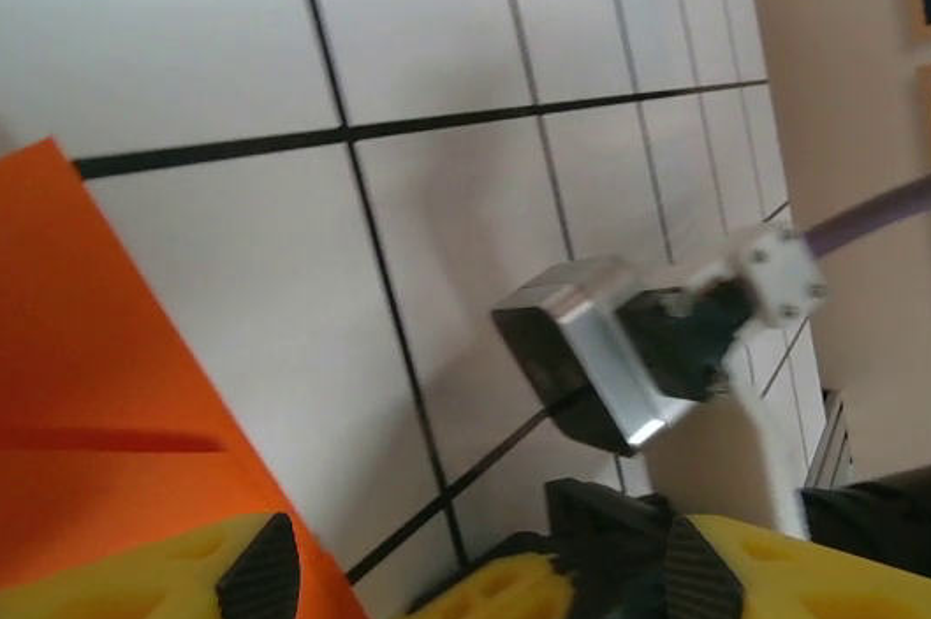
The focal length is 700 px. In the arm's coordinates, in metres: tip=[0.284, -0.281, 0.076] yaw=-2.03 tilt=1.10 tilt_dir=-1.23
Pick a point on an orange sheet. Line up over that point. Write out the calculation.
Orange sheet: pixel (74, 436)
Going straight down, the gripper lands at: (210, 519)
Offset right in the image ≈ -0.027 m
Offset up in the image ≈ 0.014 m
Image right, in the arm's axes = (cos(yaw), sin(yaw)) = (cos(-2.03), sin(-2.03)) = (-0.443, -0.896)
Image up, in the arm's axes = (-sin(yaw), cos(yaw)) = (0.896, -0.443)
Move = offset right × image right + offset up × image up = -0.027 × (-0.443, -0.896) + 0.014 × (0.896, -0.443) = (0.025, 0.018) m
Goal = tip + move = (0.284, -0.281) + (0.025, 0.018) = (0.309, -0.263) m
Distance to move = √(0.025² + 0.018²) = 0.031 m
Lined up before the move (within 0.02 m)? 0.031 ≥ 0.02, so no
